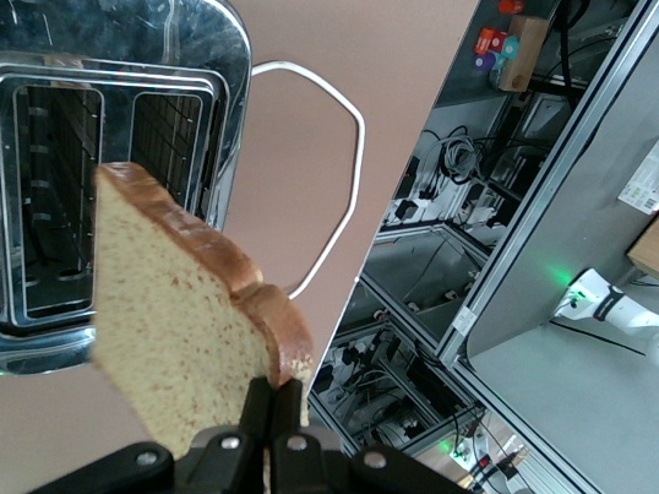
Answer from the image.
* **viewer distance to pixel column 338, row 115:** 0.562 m
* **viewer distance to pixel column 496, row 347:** 1.608 m
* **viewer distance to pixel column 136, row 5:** 0.206 m
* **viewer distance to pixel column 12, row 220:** 0.228 m
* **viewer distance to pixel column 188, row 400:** 0.185 m
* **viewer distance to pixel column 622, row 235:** 1.744 m
